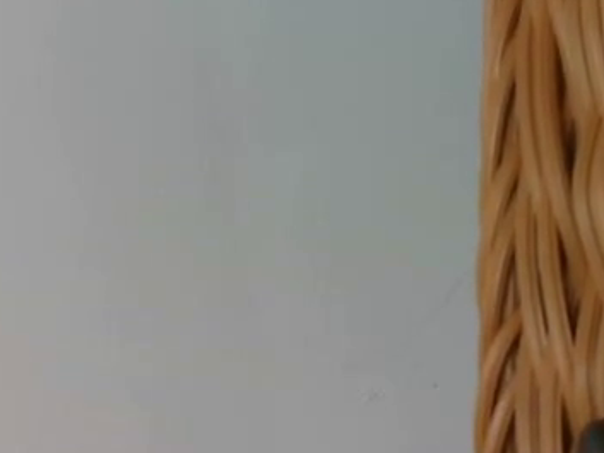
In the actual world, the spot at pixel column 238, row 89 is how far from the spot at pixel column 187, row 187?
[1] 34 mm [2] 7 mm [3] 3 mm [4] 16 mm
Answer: 1
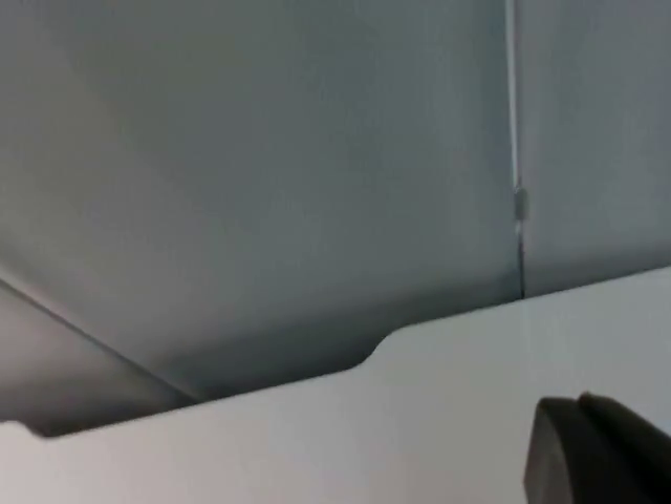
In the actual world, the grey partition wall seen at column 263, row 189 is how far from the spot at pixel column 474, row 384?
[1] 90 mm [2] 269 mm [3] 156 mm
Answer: 2
